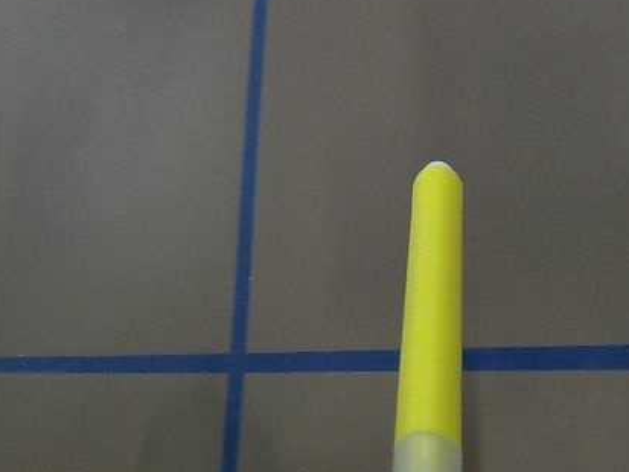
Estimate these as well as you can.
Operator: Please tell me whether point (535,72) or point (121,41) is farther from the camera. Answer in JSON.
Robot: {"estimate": "point (121,41)"}
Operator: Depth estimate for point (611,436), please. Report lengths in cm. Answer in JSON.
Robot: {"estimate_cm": 27.2}
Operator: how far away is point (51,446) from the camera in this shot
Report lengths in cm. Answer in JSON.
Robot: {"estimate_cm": 43.1}
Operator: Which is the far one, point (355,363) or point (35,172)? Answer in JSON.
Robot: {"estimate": "point (35,172)"}
